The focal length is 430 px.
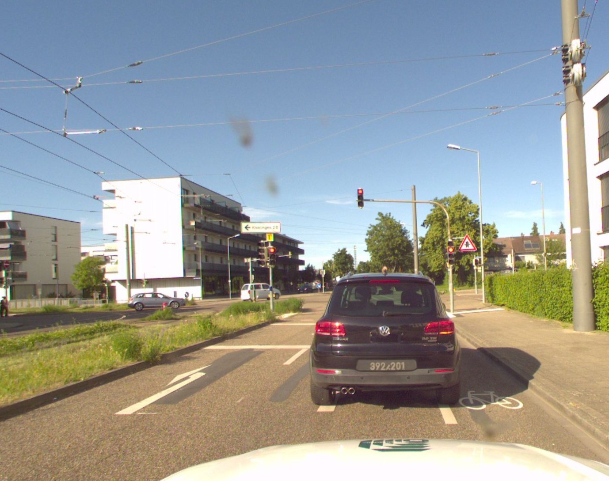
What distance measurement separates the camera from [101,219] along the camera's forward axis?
64.2m

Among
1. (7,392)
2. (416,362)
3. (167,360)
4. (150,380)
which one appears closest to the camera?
(416,362)

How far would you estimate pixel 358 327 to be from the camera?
4744mm

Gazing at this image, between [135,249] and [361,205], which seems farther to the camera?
[135,249]

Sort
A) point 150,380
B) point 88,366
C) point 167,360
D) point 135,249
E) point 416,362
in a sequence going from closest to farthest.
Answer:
point 416,362 → point 150,380 → point 88,366 → point 167,360 → point 135,249

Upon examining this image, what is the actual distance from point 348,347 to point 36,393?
431 cm

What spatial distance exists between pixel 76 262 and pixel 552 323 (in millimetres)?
80489

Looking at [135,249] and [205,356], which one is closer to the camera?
[205,356]

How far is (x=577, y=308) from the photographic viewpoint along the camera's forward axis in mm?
9508

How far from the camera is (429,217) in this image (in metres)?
50.6

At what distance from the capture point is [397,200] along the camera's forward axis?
764 inches

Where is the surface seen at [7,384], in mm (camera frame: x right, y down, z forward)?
(-4203, 2107, 7083)

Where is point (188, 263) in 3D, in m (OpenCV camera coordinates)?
(-15.03, 3.35, 63.03)

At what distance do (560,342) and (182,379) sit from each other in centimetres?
735

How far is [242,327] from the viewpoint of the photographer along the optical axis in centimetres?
1379

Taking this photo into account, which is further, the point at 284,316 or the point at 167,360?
the point at 284,316

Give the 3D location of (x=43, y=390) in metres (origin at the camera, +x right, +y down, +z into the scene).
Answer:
(-3.45, 2.06, 6.52)

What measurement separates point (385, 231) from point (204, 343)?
6003 cm

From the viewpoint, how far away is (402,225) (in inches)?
2622

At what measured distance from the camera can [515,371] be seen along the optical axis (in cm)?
603

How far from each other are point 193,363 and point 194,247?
5384 centimetres

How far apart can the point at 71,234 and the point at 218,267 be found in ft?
83.6

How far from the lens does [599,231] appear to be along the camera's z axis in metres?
15.6
